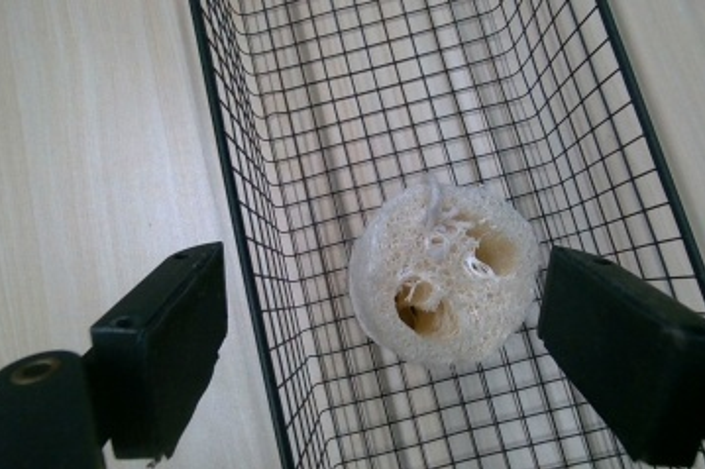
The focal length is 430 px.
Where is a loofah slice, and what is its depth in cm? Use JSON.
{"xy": [442, 271], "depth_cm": 13.8}
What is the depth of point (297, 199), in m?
0.23
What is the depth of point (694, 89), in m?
0.22
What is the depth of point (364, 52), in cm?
23.8
